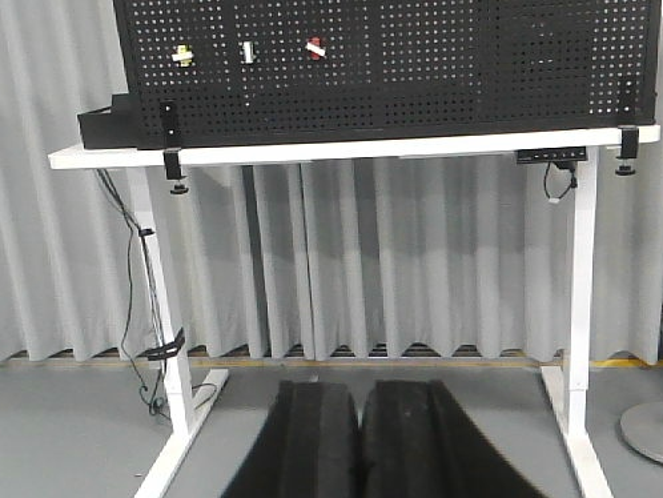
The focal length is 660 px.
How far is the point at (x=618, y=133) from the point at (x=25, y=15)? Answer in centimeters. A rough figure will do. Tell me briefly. approx 168 centimeters
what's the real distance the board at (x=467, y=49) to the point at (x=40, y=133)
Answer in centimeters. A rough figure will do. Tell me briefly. Around 144 centimeters, point to point.
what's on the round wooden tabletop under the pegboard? The tabletop is straight-edged and white, not round wood.
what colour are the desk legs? The desk legs are white.
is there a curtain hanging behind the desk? Yes, a pleated curtain hangs behind it.
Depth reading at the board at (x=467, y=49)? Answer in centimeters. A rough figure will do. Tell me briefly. Roughly 120 centimeters from the viewpoint.
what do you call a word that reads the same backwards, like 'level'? a palindrome
